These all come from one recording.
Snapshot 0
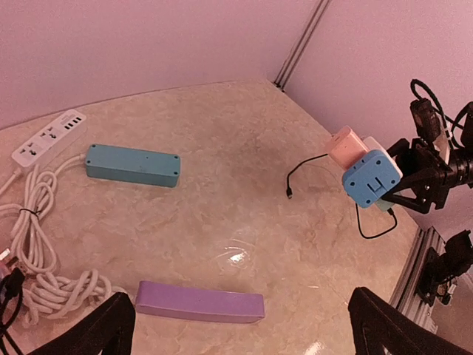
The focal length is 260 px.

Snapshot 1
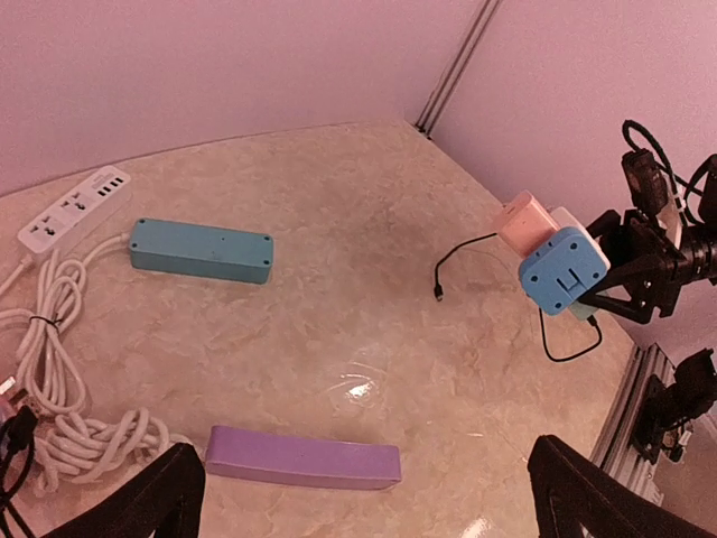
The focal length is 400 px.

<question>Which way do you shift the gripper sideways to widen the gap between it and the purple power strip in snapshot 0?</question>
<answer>right</answer>
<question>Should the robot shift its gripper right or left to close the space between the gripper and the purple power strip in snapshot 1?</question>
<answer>left</answer>
